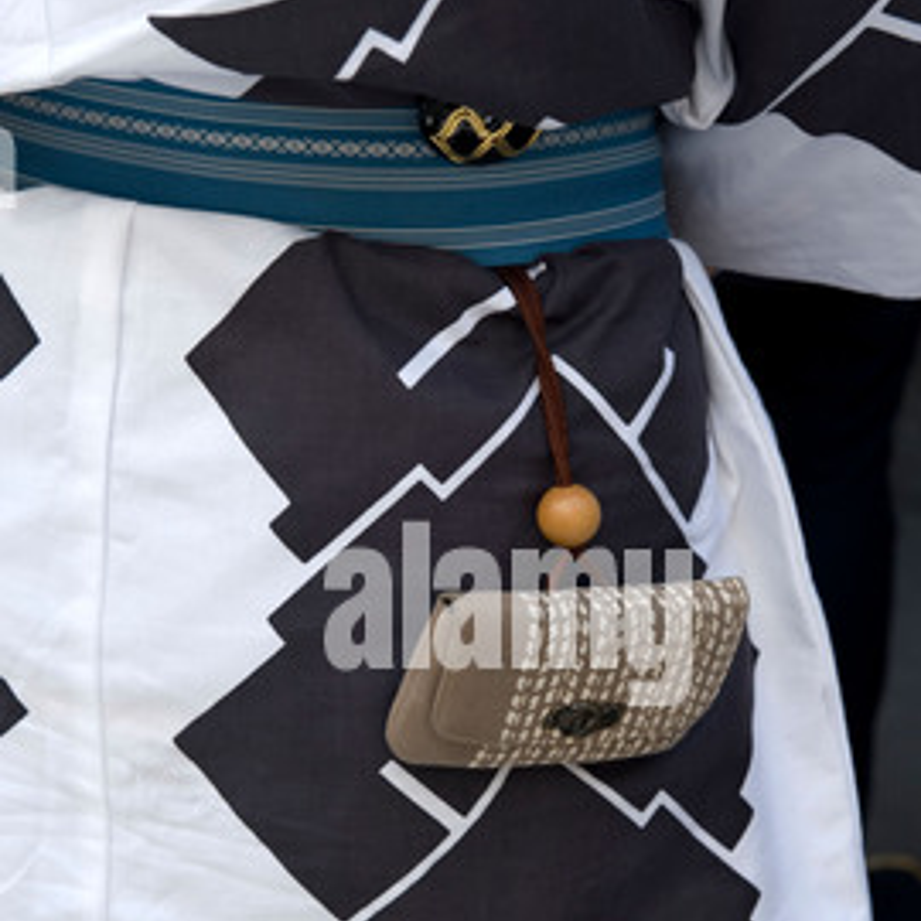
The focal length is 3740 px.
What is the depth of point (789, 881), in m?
1.934
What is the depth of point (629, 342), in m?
1.817
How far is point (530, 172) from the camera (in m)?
1.808
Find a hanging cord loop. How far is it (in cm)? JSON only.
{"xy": [564, 496], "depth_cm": 178.4}
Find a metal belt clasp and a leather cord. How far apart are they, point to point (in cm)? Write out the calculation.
Metal belt clasp: pixel (472, 134), depth ≈ 176.8 cm
Leather cord: pixel (544, 370), depth ≈ 178.3 cm
Difference across the image ≈ 11.5 cm
Depth difference = 178.3 - 176.8 = 1.5 cm
Total distance = √(difference across the image² + depth difference²) = √(11.5² + 1.5²) = 11.6 cm
